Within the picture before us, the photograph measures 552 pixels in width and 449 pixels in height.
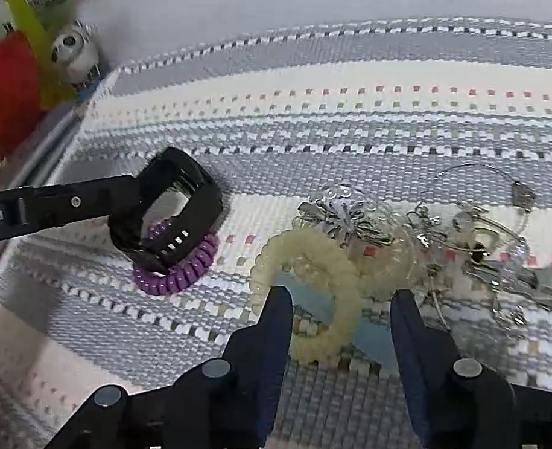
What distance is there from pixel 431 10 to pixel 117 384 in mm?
360

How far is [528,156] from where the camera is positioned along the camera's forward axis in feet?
0.551

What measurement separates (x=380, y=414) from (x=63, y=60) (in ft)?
1.756

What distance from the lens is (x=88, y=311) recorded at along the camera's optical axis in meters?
0.214

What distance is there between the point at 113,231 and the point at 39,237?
0.504ft

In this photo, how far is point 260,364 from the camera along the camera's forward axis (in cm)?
8.5

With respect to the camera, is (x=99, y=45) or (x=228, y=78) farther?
(x=99, y=45)

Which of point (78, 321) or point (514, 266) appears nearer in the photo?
point (514, 266)

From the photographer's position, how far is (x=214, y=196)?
0.648 feet

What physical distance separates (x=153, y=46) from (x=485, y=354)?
18.64 inches

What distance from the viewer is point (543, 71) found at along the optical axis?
0.193 m

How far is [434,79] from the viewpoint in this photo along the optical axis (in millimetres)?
223

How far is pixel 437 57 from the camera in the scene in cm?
23.1

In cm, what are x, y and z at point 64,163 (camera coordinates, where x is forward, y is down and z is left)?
(34.1, -5.9, 22.4)

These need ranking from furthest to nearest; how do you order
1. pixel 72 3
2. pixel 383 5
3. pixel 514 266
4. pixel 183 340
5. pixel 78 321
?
pixel 72 3 > pixel 383 5 > pixel 78 321 > pixel 183 340 > pixel 514 266

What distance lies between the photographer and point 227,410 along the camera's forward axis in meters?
0.072

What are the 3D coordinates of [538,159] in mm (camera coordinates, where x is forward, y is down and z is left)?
(165, -35, -143)

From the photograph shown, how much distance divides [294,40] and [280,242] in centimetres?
21.3

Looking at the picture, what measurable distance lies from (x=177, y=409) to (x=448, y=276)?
0.128m

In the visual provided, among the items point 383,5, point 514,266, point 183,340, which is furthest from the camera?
point 383,5

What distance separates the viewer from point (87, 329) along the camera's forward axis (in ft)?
0.676

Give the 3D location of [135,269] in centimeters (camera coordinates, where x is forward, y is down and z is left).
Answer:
(20.8, 2.7, 8.4)

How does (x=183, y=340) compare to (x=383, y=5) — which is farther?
(x=383, y=5)
